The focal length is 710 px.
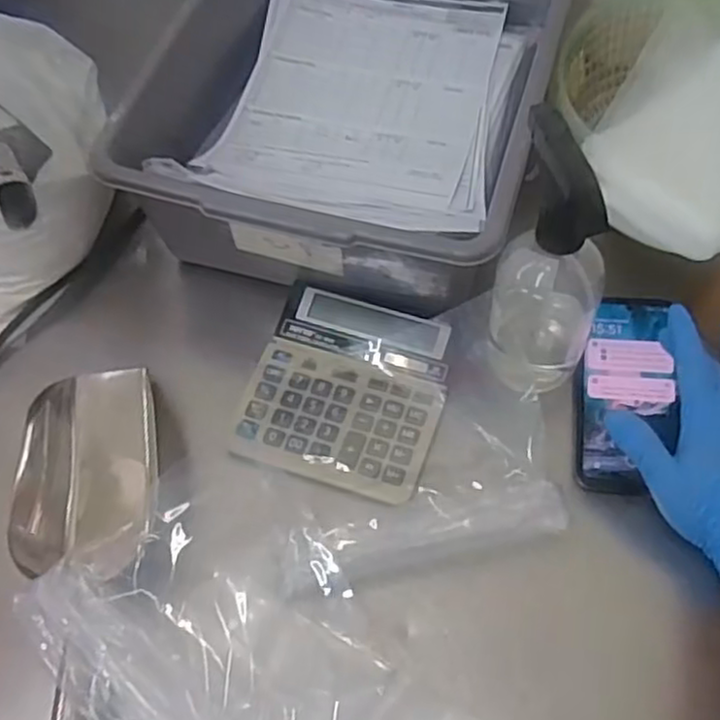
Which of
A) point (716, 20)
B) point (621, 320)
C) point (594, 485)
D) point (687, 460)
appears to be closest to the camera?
point (687, 460)

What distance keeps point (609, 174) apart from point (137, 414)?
40.5cm

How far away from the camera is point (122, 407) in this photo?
0.566 meters

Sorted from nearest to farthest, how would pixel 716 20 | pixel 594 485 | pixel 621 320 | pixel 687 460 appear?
pixel 687 460
pixel 594 485
pixel 621 320
pixel 716 20

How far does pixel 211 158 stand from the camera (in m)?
0.605

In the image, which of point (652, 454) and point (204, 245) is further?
point (204, 245)

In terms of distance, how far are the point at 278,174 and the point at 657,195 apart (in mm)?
291

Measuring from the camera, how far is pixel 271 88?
67.6 cm

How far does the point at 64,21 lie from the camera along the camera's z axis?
967mm

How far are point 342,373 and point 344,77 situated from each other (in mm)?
294

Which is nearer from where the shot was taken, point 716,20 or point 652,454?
point 652,454

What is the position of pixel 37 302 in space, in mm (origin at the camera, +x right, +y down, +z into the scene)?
(-271, -46, 622)

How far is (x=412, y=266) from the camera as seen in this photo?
0.545 meters

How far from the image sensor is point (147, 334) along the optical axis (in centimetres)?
65.7

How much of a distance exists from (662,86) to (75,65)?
0.478 m

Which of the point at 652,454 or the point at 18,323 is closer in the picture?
the point at 652,454

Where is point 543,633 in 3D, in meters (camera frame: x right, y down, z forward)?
(0.124, 0.184, 0.452)

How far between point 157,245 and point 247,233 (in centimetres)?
13.4

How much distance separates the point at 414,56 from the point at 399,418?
36.2 cm

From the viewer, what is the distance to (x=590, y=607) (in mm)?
457

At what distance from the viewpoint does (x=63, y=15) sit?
963mm

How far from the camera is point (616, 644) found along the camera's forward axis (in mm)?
449

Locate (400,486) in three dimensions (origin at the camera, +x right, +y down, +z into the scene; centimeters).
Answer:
(3.0, 9.3, 50.7)
